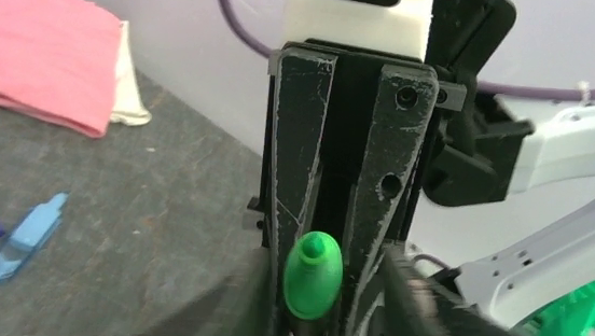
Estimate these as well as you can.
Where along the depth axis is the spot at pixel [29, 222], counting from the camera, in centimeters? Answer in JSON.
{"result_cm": 40.6}

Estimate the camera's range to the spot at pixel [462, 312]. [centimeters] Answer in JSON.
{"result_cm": 8.7}

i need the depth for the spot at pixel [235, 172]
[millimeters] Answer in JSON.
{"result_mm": 657}

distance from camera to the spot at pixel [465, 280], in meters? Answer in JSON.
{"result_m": 0.432}

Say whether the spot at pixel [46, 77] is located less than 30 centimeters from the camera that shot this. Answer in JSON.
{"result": false}

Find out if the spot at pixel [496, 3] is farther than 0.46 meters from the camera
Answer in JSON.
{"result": false}

